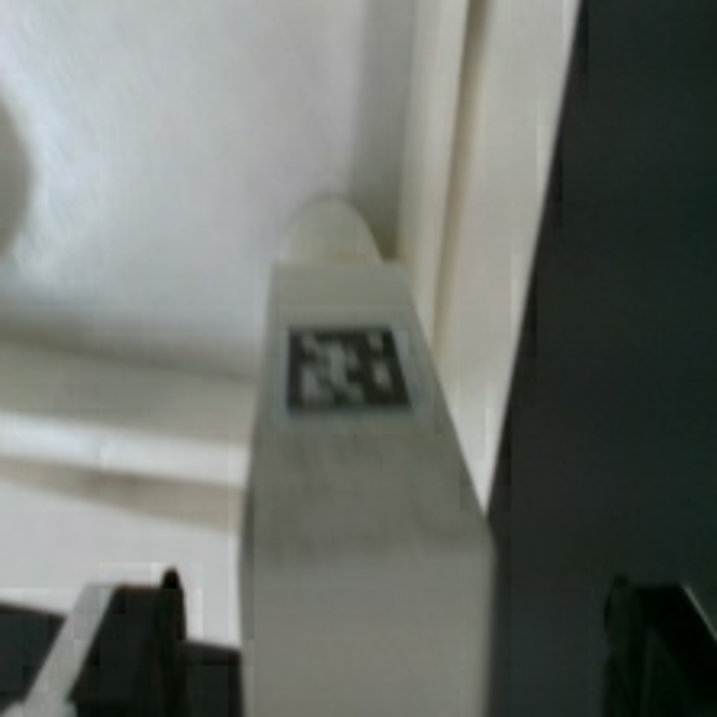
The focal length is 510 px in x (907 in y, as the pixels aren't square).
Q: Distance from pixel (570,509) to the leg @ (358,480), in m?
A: It's about 0.133 metres.
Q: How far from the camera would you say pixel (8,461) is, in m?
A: Roughly 0.127 metres from the viewpoint.
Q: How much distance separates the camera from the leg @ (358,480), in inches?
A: That's 2.8 inches.
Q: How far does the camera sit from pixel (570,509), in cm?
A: 18.0 centimetres, roughly.
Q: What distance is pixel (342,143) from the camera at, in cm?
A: 14.4 centimetres from the camera.
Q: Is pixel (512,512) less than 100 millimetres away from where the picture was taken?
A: No
